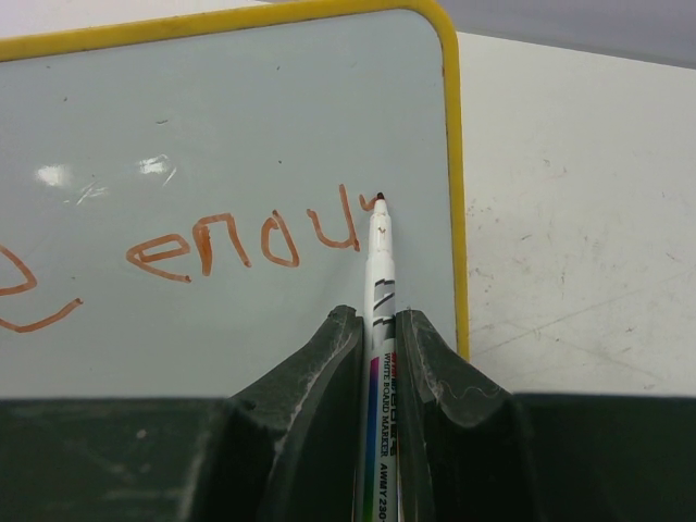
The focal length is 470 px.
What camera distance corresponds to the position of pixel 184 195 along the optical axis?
16.7 cm

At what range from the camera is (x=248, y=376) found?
21.2cm

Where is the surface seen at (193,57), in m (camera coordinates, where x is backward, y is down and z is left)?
(-0.149, -0.063, 0.047)

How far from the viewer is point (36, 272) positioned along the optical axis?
17.4 centimetres

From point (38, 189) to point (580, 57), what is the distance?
473 millimetres

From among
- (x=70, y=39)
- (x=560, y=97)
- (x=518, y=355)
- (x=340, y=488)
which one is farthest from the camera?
(x=560, y=97)

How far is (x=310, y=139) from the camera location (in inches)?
6.41

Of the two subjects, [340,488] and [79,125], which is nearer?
[340,488]

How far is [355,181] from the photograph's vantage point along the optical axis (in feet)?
0.562

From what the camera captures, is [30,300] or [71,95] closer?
[71,95]

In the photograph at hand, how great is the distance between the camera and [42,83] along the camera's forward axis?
0.483ft

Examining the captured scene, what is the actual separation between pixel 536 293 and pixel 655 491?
306 mm

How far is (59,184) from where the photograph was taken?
160 mm

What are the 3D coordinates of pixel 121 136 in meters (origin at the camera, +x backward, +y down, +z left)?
(-0.156, -0.040, 0.072)

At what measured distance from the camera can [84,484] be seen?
3.0 cm

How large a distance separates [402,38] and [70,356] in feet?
0.564

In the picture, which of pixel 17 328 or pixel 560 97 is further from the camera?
pixel 560 97

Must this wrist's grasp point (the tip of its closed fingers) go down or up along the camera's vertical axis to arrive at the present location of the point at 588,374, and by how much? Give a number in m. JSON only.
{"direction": "down", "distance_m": 0.052}

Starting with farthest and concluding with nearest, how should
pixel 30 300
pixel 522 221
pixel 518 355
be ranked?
1. pixel 522 221
2. pixel 518 355
3. pixel 30 300

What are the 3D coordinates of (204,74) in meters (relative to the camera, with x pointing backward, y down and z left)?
(-0.151, -0.058, 0.044)

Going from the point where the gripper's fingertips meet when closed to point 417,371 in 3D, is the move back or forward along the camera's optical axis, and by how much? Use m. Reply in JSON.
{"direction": "back", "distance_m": 0.059}

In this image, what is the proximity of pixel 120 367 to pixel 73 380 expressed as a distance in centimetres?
1.9

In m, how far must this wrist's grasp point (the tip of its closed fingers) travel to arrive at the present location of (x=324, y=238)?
0.046

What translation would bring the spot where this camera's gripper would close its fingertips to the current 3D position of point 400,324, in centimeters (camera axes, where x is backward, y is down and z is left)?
(2.4, -0.1, -0.4)

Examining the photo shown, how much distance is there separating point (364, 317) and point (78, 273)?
0.353 ft

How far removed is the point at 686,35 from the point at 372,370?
20.97 inches

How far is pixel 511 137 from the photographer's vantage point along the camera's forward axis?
0.393 m
